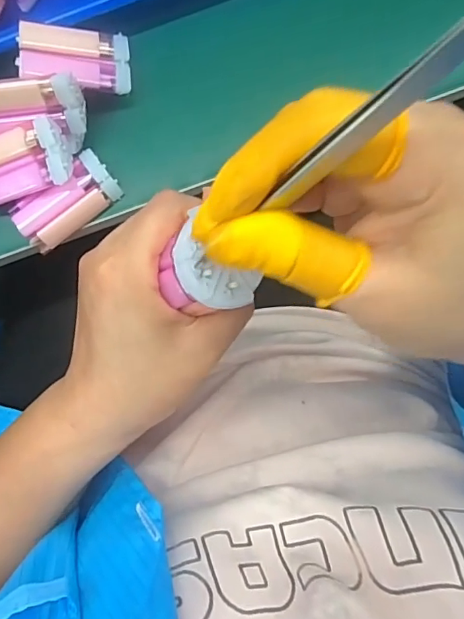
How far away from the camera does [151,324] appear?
20.4cm

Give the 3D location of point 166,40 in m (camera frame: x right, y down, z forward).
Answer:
(-0.046, -0.180, 0.322)

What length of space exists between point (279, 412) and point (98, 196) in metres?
0.174

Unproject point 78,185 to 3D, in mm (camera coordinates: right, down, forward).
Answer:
(-100, -79, 299)

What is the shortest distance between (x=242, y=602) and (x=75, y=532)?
89mm

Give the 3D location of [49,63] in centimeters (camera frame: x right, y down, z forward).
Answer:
(-11.0, -14.7, 27.7)

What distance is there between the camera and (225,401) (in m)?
0.306

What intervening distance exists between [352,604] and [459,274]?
125mm

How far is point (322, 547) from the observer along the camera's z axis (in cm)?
21.9

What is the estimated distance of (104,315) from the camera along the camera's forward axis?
0.202 meters

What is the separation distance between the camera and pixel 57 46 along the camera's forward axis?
0.281 m

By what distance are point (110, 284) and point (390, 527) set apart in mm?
147

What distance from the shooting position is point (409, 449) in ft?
0.850

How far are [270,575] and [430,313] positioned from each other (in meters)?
0.127

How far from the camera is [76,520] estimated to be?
0.238 m

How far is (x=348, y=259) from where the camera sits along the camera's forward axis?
0.152 metres

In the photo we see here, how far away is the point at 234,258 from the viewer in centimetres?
14.7

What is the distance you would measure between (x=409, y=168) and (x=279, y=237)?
0.038 metres
